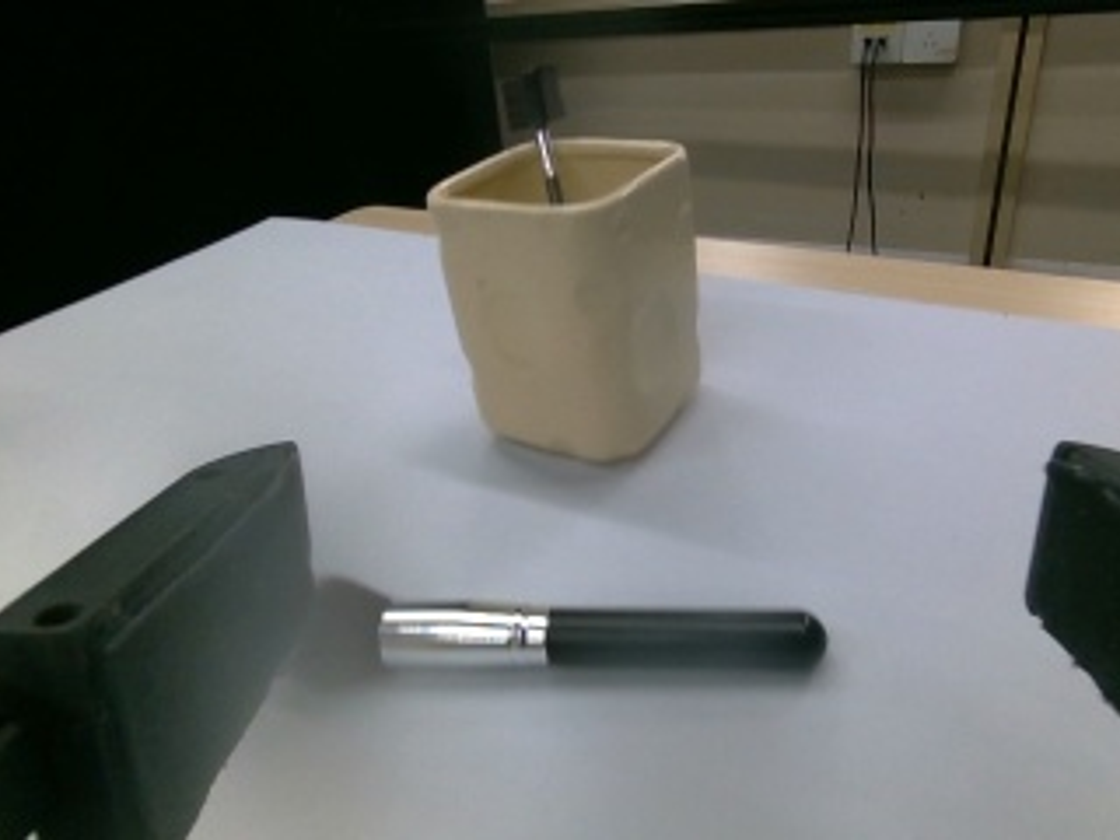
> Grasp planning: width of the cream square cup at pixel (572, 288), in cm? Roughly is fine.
10 cm
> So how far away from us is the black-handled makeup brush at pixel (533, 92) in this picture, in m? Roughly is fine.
0.32 m
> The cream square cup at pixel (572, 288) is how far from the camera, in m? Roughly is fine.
0.26 m
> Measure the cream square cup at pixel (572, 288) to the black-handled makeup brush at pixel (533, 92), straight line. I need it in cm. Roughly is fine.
11 cm
